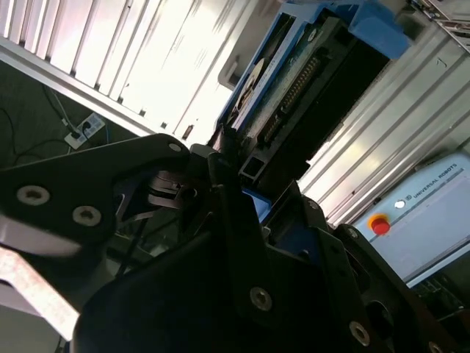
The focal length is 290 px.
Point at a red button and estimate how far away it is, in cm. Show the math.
Pixel: (380, 227)
Opposite edges: (374, 232), (386, 219)
Size in the image = √((386 − 374)² + (232 − 219)²) = 18 px
Real size ≈ 3.1 cm
Distance = focal length × real size ÷ size in the image = 290 × 3.1 ÷ 18 = 49.9 cm
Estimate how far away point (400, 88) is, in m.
0.444
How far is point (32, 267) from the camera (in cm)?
6.1
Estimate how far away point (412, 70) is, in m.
0.429
